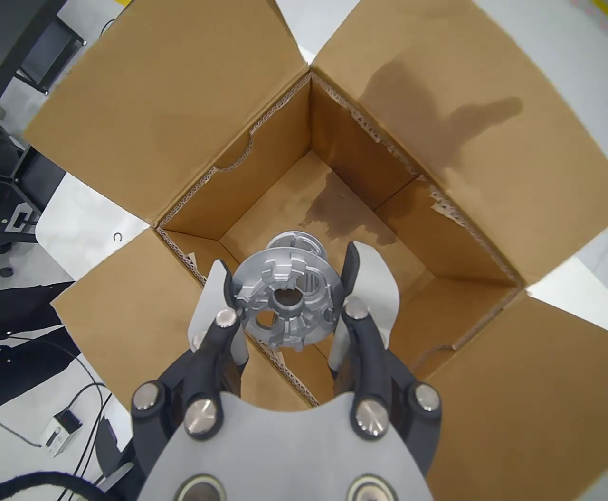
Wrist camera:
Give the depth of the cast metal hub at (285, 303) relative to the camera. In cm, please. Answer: 10.8
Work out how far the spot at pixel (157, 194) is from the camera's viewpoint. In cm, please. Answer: 22.1
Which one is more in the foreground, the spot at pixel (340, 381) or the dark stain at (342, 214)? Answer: spot at pixel (340, 381)
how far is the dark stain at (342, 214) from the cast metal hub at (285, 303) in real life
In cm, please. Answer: 28.6
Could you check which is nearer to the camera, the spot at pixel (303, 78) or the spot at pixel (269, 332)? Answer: spot at pixel (269, 332)
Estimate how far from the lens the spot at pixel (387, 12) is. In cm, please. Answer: 17.8
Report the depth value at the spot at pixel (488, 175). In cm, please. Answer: 18.7
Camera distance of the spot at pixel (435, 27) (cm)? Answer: 17.1
